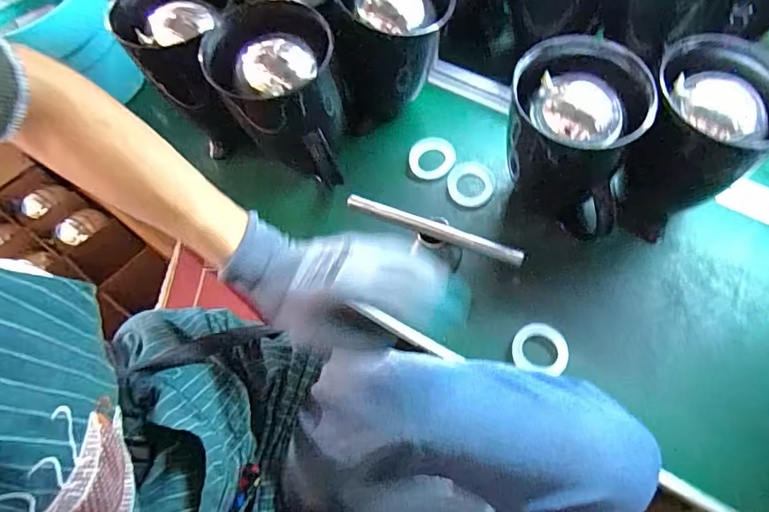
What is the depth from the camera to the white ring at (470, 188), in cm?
61.8
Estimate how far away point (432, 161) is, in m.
0.63
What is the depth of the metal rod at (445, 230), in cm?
52.6
